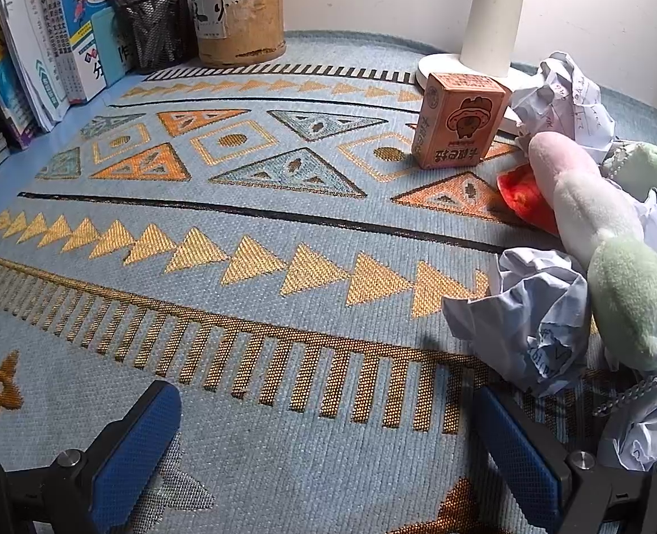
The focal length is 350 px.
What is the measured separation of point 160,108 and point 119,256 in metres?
0.175

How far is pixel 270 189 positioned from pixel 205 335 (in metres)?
0.088

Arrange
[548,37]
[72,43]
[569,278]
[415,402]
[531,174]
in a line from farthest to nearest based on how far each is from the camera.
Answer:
[548,37], [72,43], [531,174], [415,402], [569,278]

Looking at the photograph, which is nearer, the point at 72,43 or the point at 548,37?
the point at 72,43

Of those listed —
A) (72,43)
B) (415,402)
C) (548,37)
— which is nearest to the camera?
(415,402)

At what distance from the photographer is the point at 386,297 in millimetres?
138

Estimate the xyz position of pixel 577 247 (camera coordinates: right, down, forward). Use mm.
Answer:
(83, -7, 94)

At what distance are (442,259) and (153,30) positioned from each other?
15.75 inches

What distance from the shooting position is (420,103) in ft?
0.822

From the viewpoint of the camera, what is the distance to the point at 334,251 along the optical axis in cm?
15.3

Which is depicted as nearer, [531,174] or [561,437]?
[561,437]

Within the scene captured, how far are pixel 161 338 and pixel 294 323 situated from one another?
0.055 m

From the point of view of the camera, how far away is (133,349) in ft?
0.398

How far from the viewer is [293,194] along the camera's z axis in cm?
17.7

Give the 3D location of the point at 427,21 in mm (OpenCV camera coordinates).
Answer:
(112, -278, 307)

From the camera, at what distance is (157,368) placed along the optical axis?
0.384ft

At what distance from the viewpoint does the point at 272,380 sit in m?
0.116

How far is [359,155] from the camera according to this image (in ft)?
0.656

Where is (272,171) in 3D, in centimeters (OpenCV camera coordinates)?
(-3.2, -5.4, 19.0)

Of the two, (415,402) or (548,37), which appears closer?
(415,402)

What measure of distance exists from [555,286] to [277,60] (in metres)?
0.344

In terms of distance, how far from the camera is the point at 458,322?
0.372 ft

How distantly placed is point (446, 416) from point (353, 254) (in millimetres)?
78
